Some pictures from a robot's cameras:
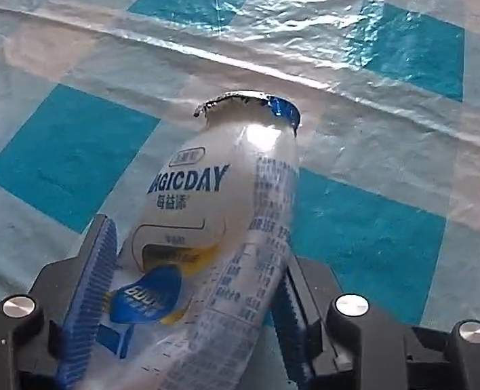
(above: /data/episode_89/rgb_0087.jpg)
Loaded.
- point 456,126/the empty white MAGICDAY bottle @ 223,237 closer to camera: empty white MAGICDAY bottle @ 223,237
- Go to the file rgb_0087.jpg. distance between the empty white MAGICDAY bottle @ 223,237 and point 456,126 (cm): 11.3
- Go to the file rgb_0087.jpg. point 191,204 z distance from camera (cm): 10.2
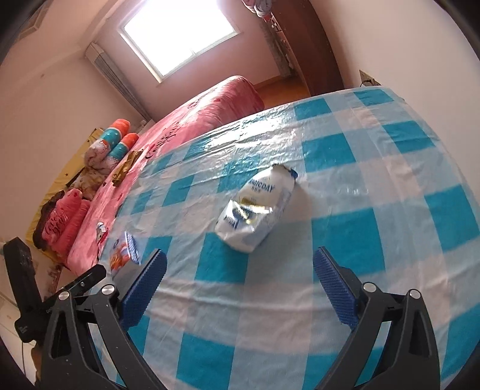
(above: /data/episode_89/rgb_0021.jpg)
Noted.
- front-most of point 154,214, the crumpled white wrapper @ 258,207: crumpled white wrapper @ 258,207
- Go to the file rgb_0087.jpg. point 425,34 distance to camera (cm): 17.8
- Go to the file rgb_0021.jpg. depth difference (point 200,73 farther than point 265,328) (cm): 202.3
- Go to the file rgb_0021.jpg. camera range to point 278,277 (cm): 13.5
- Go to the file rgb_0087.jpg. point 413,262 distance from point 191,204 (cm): 7.6
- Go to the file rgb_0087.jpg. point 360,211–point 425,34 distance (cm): 10.3
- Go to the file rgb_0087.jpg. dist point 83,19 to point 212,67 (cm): 8.4
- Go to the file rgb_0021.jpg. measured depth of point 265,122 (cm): 29.0
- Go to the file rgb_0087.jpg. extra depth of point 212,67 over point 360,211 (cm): 3.5
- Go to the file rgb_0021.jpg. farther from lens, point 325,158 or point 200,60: point 200,60
